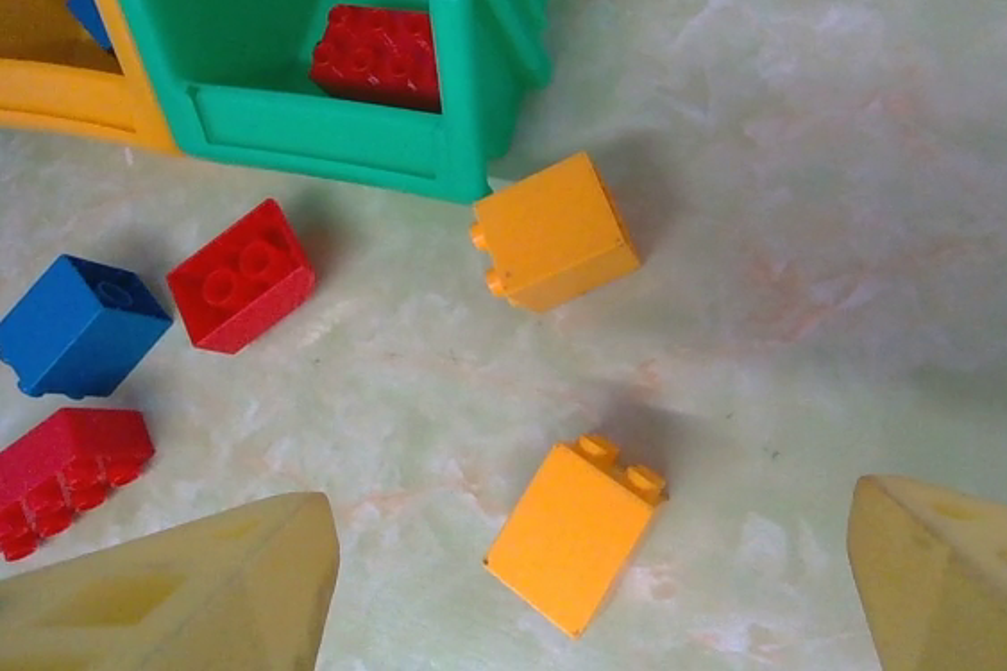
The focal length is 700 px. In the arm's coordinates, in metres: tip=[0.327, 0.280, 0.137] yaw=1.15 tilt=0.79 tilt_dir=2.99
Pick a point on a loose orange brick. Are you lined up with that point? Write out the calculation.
Loose orange brick: pixel (576, 530)
Spot straight below the gripper: (695, 493)
Offset right in the picture ≈ -0.028 m
Offset up in the picture ≈ -0.008 m
Picture right, in the arm's axes = (cos(yaw), sin(yaw)) = (cos(1.15), sin(1.15)) = (0.408, 0.913)
Picture up, in the arm's axes = (-sin(yaw), cos(yaw)) = (-0.913, 0.408)
Move = offset right × picture right + offset up × picture up = -0.028 × (0.408, 0.913) + (-0.008) × (-0.913, 0.408) = (-0.004, -0.029) m
New position = tip + move = (0.327, 0.280) + (-0.004, -0.029) = (0.323, 0.251) m
Length of the move = √((-0.004)² + (-0.029)²) = 0.029 m
Lined up (within 0.02 m)? 0.029 ≥ 0.02, so no
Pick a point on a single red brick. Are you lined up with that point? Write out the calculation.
Single red brick: pixel (242, 276)
Spot straight below the gripper: (695, 493)
Offset right in the picture ≈ -0.149 m
Offset up in the picture ≈ 0.073 m
Picture right, in the arm's axes = (cos(yaw), sin(yaw)) = (cos(1.15), sin(1.15)) = (0.408, 0.913)
Picture up, in the arm's axes = (-sin(yaw), cos(yaw)) = (-0.913, 0.408)
Move = offset right × picture right + offset up × picture up = -0.149 × (0.408, 0.913) + 0.073 × (-0.913, 0.408) = (-0.127, -0.106) m
New position = tip + move = (0.327, 0.280) + (-0.127, -0.106) = (0.200, 0.174) m
Length of the move = √((-0.127)² + (-0.106)²) = 0.165 m
Lined up (within 0.02 m)? 0.165 ≥ 0.02, so no
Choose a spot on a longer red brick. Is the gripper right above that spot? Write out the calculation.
Longer red brick: pixel (68, 473)
Spot straight below the gripper: (695, 493)
Offset right in the picture ≈ -0.201 m
Offset up in the picture ≈ 0.008 m
Picture right, in the arm's axes = (cos(yaw), sin(yaw)) = (cos(1.15), sin(1.15)) = (0.408, 0.913)
Picture up, in the arm's axes = (-sin(yaw), cos(yaw)) = (-0.913, 0.408)
Move = offset right × picture right + offset up × picture up = -0.201 × (0.408, 0.913) + 0.008 × (-0.913, 0.408) = (-0.089, -0.180) m
New position = tip + move = (0.327, 0.280) + (-0.089, -0.180) = (0.238, 0.100) m
Length of the move = √((-0.089)² + (-0.180)²) = 0.201 m
Lined up (within 0.02 m)? 0.201 ≥ 0.02, so no
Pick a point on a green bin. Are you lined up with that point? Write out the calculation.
Green bin: pixel (501, 11)
Spot straight below the gripper: (695, 493)
Offset right in the picture ≈ -0.039 m
Offset up in the picture ≈ 0.131 m
Picture right, in the arm's axes = (cos(yaw), sin(yaw)) = (cos(1.15), sin(1.15)) = (0.408, 0.913)
Picture up, in the arm's axes = (-sin(yaw), cos(yaw)) = (-0.913, 0.408)
Move = offset right × picture right + offset up × picture up = -0.039 × (0.408, 0.913) + 0.131 × (-0.913, 0.408) = (-0.136, 0.018) m
New position = tip + move = (0.327, 0.280) + (-0.136, 0.018) = (0.191, 0.298) m
Length of the move = √((-0.136)² + 0.018²) = 0.137 m
Lined up (within 0.02 m)? 0.137 ≥ 0.02, so no
